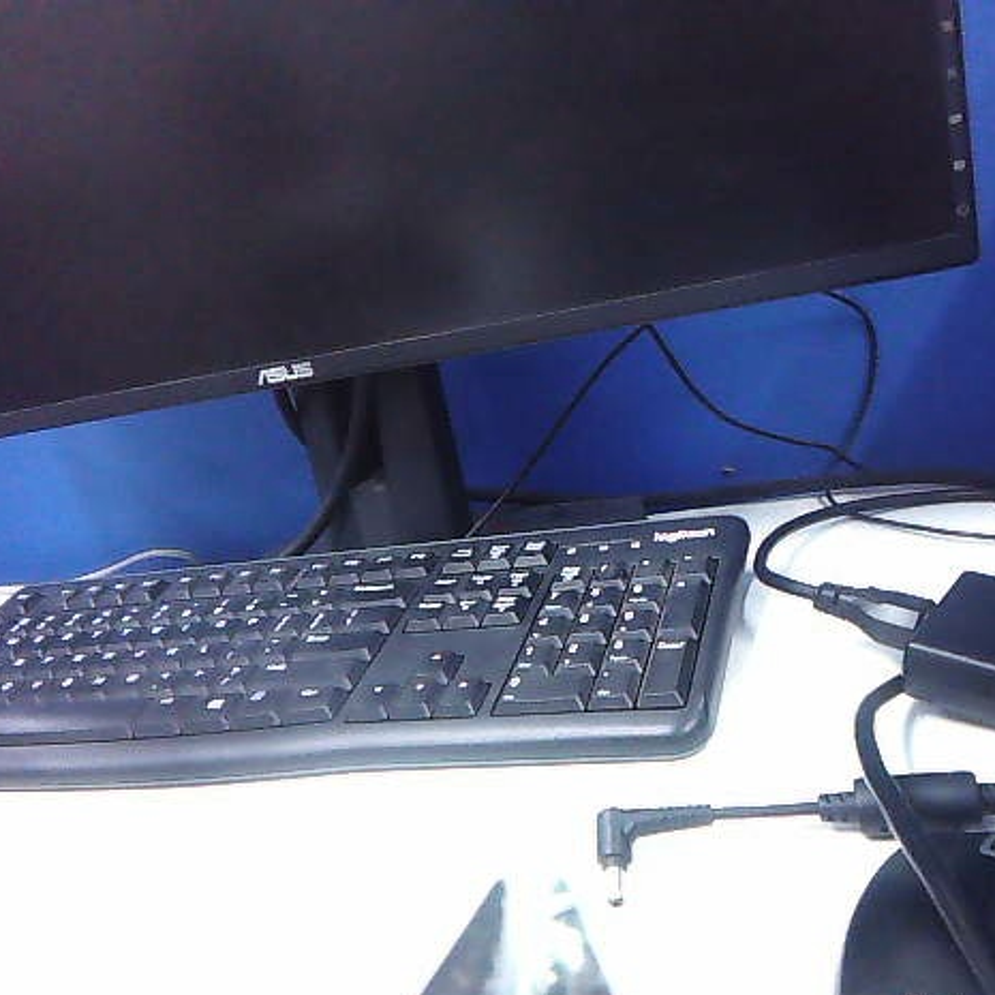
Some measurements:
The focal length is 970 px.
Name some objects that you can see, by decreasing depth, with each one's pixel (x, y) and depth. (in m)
black power cable: [850, 439], 0.576 m
black power cable: [285, 405], 0.532 m
black power cable: [358, 424], 0.506 m

